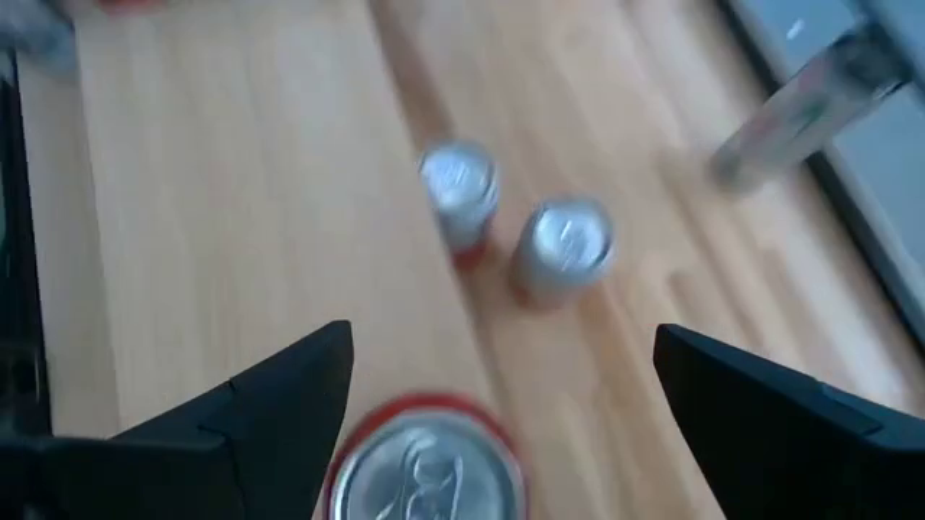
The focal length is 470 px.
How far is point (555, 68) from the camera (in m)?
0.496
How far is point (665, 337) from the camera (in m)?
0.104
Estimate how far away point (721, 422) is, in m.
0.083
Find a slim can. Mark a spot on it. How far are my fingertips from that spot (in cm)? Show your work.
Where the fingertips would meet: pixel (517, 338), depth ≈ 10.9 cm
Slim can: pixel (856, 72), depth ≈ 31.7 cm
Forward = object depth - fingertip depth = 31.7 - 10.9 = 20.8 cm
Right of the fingertips ≈ 25.2 cm
Down from the fingertips ≈ -14.6 cm
Straight-line distance = sqrt(forward^2 + right^2 + down^2) = sqrt(20.8^2 + 25.2^2 + (-14.6)^2) = 35.8 cm
